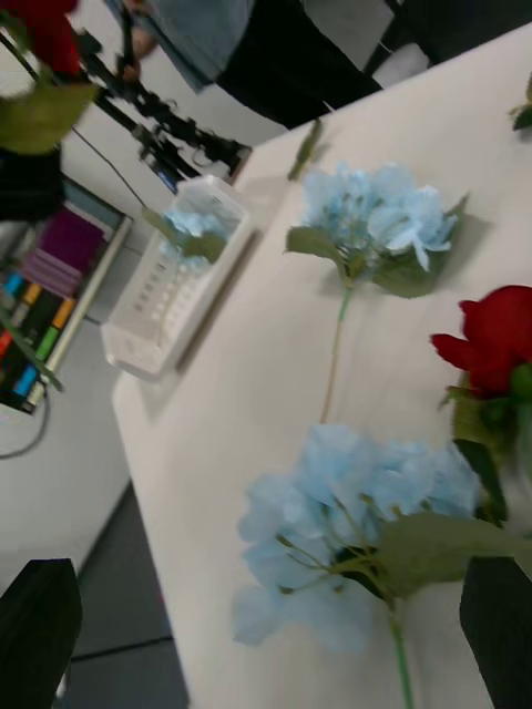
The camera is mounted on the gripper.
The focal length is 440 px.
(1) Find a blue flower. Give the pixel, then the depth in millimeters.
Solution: x=200, y=226, 824 millimetres
